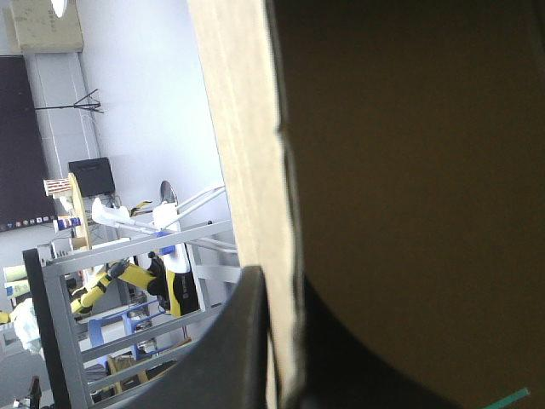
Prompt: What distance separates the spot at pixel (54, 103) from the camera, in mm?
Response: Roughly 4488 millimetres

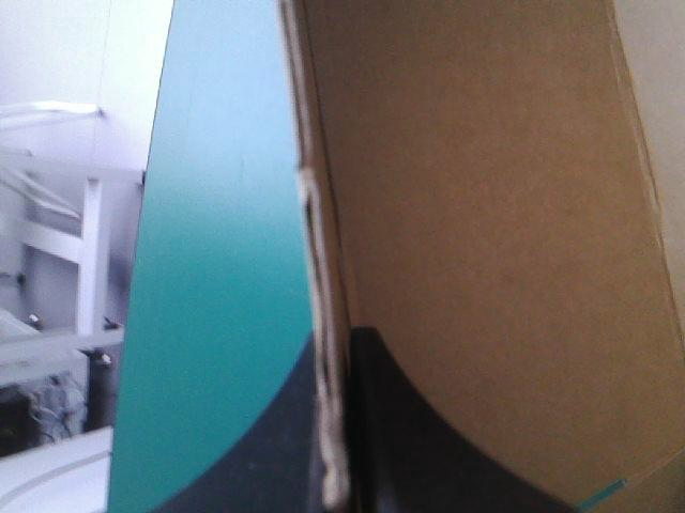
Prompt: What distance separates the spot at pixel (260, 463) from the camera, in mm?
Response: Roughly 69 millimetres

